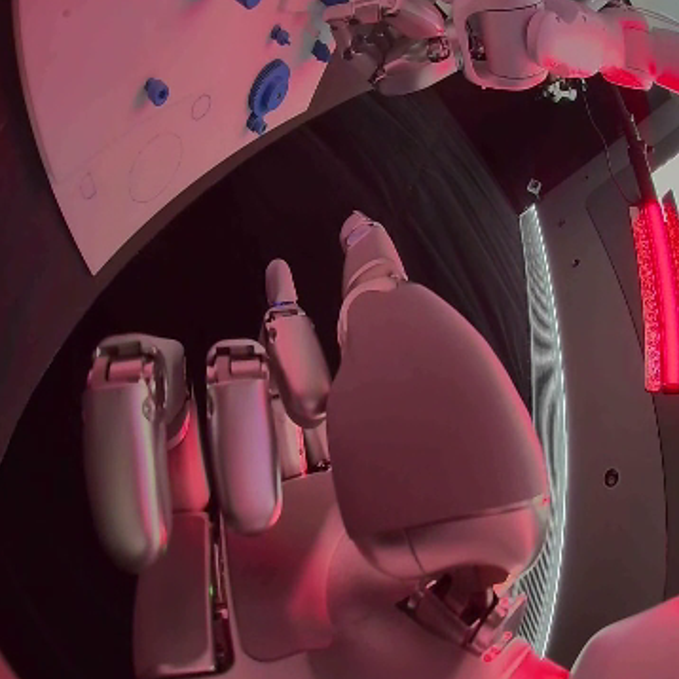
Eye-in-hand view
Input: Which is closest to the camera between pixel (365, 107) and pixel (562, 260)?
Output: Pixel (365, 107) is nearer the lens.
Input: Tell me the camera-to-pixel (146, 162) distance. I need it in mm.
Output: Somewhere near 169 millimeters.
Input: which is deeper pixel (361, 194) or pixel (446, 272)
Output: Pixel (446, 272) is more distant.
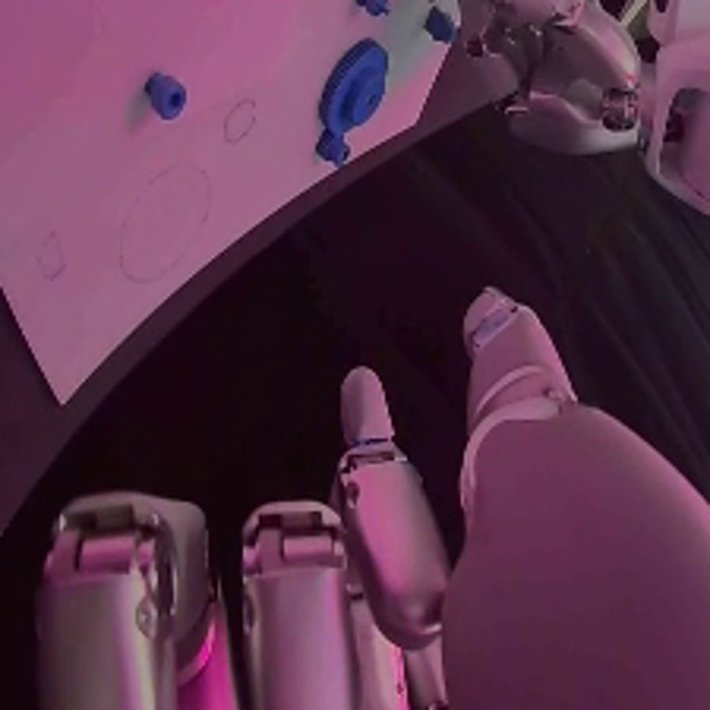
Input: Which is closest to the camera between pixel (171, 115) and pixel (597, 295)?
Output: Pixel (171, 115) is nearer the lens.
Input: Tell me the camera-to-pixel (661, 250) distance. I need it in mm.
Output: Somewhere near 1254 millimeters.
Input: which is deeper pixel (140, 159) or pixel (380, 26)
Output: Pixel (380, 26) is more distant.
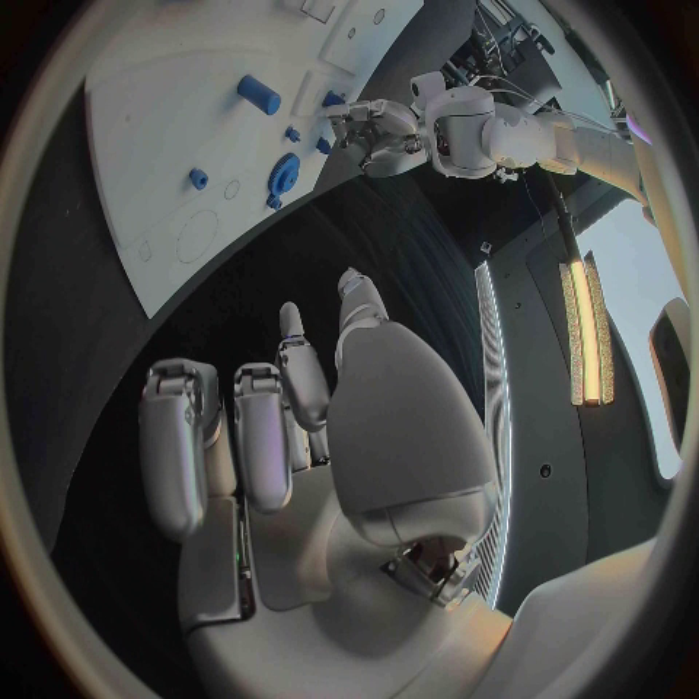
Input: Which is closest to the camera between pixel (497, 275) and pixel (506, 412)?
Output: Pixel (506, 412) is nearer the lens.
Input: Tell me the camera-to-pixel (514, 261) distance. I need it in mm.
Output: Somewhere near 1642 millimeters.
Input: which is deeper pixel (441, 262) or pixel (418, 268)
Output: Pixel (441, 262) is more distant.
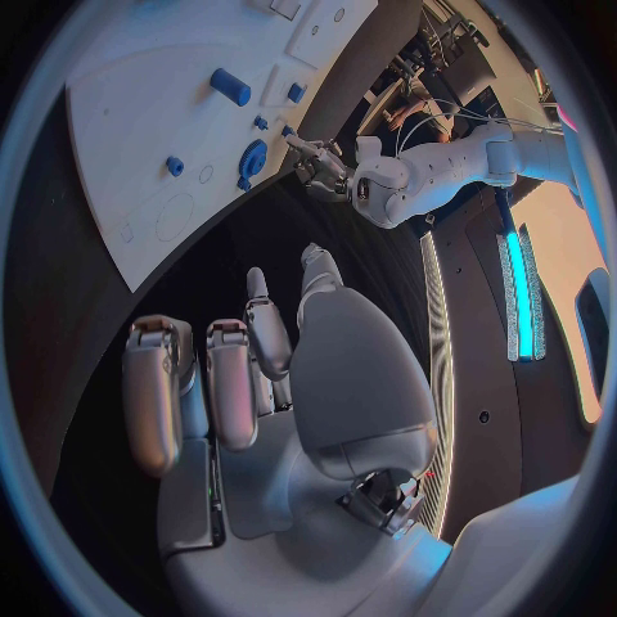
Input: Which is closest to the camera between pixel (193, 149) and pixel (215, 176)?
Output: Pixel (193, 149) is nearer the lens.
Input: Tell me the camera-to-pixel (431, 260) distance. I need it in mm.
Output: Somewhere near 1855 millimeters.
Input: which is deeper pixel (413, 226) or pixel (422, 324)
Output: Pixel (413, 226) is more distant.
